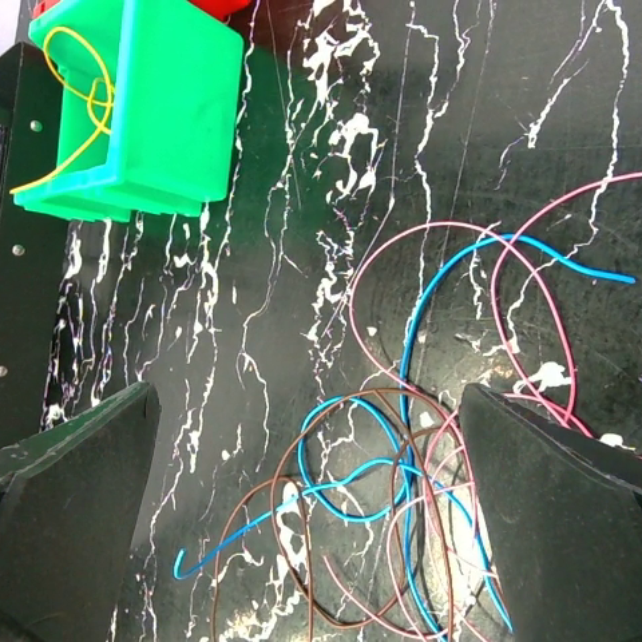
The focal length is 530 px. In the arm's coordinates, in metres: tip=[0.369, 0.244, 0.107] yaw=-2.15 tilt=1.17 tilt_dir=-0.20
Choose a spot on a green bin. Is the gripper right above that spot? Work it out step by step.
Green bin: pixel (173, 59)
Going straight down, the gripper lands at: (457, 397)
Offset right in the picture ≈ -0.122 m
Offset up in the picture ≈ 0.182 m
Picture right, in the arm's axes = (cos(yaw), sin(yaw)) = (cos(-2.15), sin(-2.15)) = (-0.547, -0.837)
Picture up, in the arm's axes = (-sin(yaw), cos(yaw)) = (0.837, -0.547)
Move = offset right × picture right + offset up × picture up = -0.122 × (-0.547, -0.837) + 0.182 × (0.837, -0.547) = (0.219, 0.003) m
Target = tip + move = (0.369, 0.244) + (0.219, 0.003) = (0.588, 0.247) m
Distance to move = √(0.219² + 0.003²) = 0.219 m
Lined up (within 0.02 m)? 0.219 ≥ 0.02, so no
